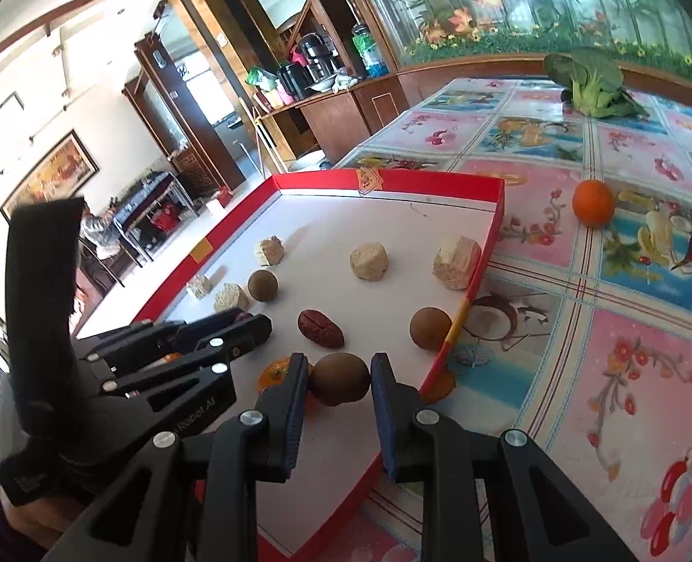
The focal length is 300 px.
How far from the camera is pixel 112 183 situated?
3280mm

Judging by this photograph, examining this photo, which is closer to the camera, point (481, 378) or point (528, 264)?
point (481, 378)

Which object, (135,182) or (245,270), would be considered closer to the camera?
(245,270)

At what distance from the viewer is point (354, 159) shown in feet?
1.131

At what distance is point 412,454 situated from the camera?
67mm

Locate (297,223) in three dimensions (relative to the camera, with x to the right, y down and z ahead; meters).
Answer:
(-0.046, -0.056, 0.278)

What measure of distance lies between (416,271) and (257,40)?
2.200 m

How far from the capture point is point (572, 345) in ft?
0.368

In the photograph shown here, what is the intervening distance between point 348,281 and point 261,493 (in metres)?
0.142

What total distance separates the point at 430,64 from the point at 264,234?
1260 mm

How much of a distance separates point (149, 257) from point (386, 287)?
11.794ft

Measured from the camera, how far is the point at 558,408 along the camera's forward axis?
0.318 ft

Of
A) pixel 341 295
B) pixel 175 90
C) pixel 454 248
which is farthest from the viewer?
pixel 175 90

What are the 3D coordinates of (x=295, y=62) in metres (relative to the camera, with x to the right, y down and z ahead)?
(-0.275, -1.240, 1.320)

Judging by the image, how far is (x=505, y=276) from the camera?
159 mm

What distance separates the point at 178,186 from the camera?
3.099 metres

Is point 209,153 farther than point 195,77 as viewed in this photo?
No

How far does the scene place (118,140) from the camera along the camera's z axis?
313.9 cm

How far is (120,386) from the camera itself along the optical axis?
8.9cm

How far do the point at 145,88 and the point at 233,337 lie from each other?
16.182 feet

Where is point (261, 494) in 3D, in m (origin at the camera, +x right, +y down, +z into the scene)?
(-0.042, 0.108, 0.116)

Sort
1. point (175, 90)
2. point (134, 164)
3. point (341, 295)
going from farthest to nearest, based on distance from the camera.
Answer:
point (134, 164), point (175, 90), point (341, 295)

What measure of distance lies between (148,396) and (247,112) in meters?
2.126
